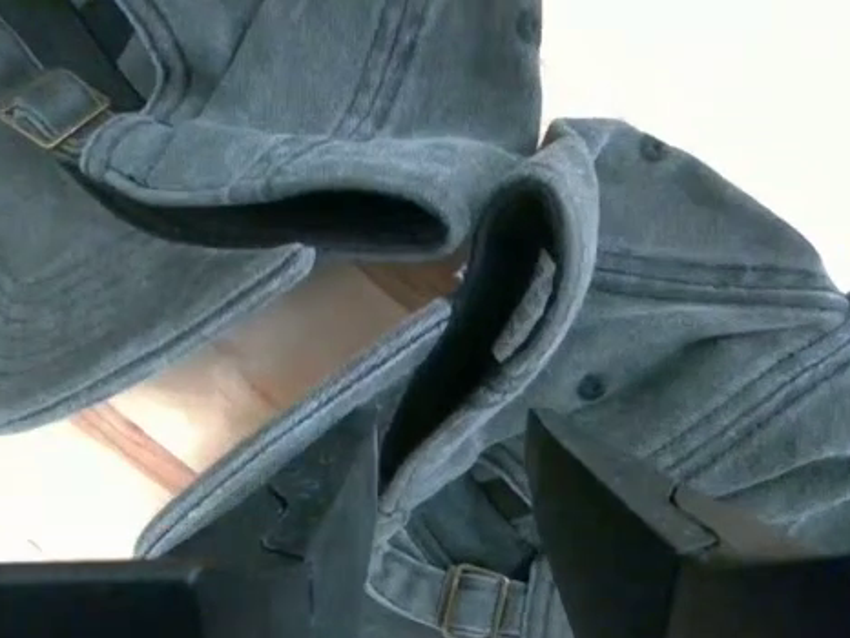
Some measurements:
(1) what sideways move puts the gripper in line with the dark grey hat near x=666, y=347? Give it in meters. Roughly is fine.
Solution: 0.06 to the right
(2) What's the approach-axis offset to the dark grey hat near x=666, y=347 from the fingertips? Give it in meters. Roughly is fine.
Solution: 0.05
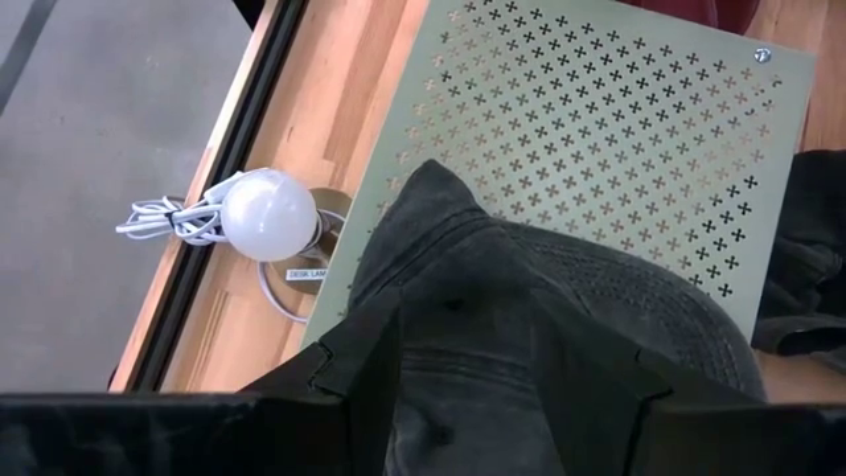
(3) what sideways move puts the gripper in line with the small bulb lamp near x=269, y=216? Give it in meters. Roughly is fine.
Solution: 0.11 to the left
(4) What's the approach-axis offset to the small bulb lamp near x=269, y=216 from the fingertips? Give it in meters. Roughly is fine.
Solution: 0.15
